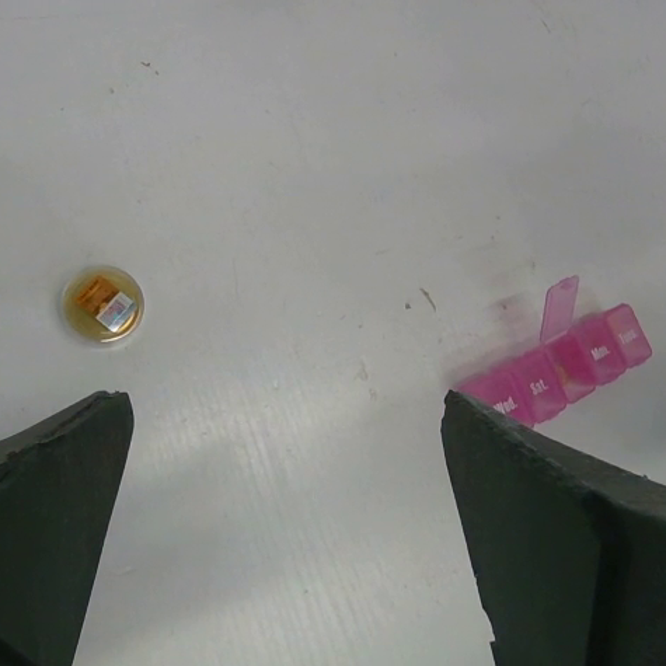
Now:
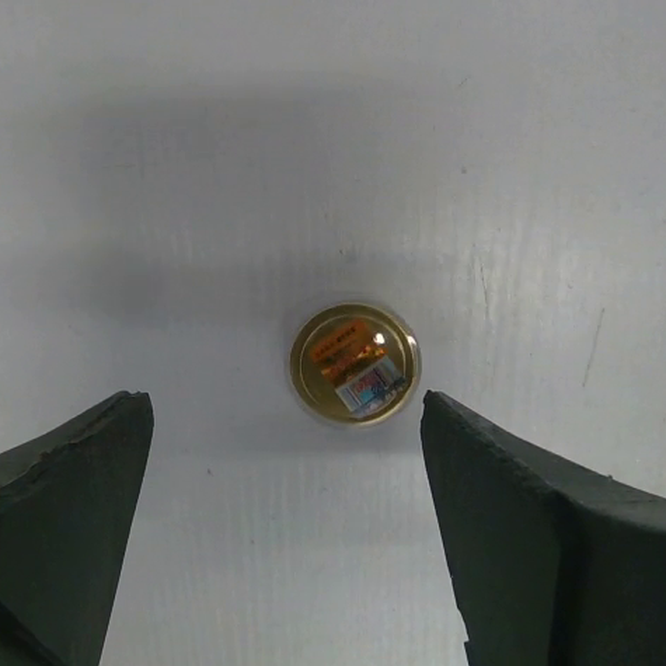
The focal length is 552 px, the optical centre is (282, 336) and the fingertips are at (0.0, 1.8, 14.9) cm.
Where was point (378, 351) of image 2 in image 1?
[116, 289]
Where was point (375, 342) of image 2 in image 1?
[113, 286]
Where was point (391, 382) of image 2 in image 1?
[128, 306]
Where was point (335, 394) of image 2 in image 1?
[96, 320]
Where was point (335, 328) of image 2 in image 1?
[87, 283]
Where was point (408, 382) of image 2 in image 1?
[138, 304]
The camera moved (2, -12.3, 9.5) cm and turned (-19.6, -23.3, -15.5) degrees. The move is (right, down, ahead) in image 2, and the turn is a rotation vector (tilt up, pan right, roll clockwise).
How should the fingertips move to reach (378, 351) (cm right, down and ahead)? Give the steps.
Same point in image 1: (116, 289)
Lens distortion: small
Without the rotation = (116, 289) rotated by (19.6, 23.3, 15.5) degrees = (387, 74)
Shift in y = 74 − 351 = -277 px
Pixels from centre = 74 − 336 = -262 px
Depth = (focal length × move down − pixels from centre × move ahead) ÷ shift = (552 × (-12.3) − (-262) × 9.5) ÷ (-277) = (-6789.6 − (-2489)) ÷ (-277) = -4300.6 ÷ (-277) = 15.5 cm
Right of the camera = (x − centre x) × depth ÷ focal length = (378 − 282) × 15.5 ÷ 552 = 2.7 cm
Down from the camera = (y − centre y) × depth ÷ focal length = (351 − 336) × 15.5 ÷ 552 = 0.4 cm
Offset = (right, down, depth) − fingertips = (2.7, 0.4, 15.5) − (0.0, 1.8, 14.9) = (2.7, -1.4, 0.6) cm
Between the fingers? maybe
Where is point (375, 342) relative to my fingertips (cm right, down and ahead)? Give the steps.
Same point in image 1: (113, 286)
Lens distortion: small
Without the rotation = (113, 286) rotated by (19.6, 23.3, 15.5) degrees = (385, 70)
Shift in y = 70 − 342 = -272 px
Pixels from centre = 70 − 336 = -266 px
Depth = (focal length × move down − pixels from centre × move ahead) ÷ shift = (552 × (-12.3) − (-266) × 9.5) ÷ (-272) = (-6789.6 − (-2527)) ÷ (-272) = -4262.6 ÷ (-272) = 15.7 cm
Right of the camera = (x − centre x) × depth ÷ focal length = (375 − 282) × 15.7 ÷ 552 = 2.6 cm
Down from the camera = (y − centre y) × depth ÷ focal length = (342 − 336) × 15.7 ÷ 552 = 0.2 cm
Offset = (right, down, depth) − fingertips = (2.6, 0.2, 15.7) − (0.0, 1.8, 14.9) = (2.6, -1.6, 0.8) cm
Between the fingers? no
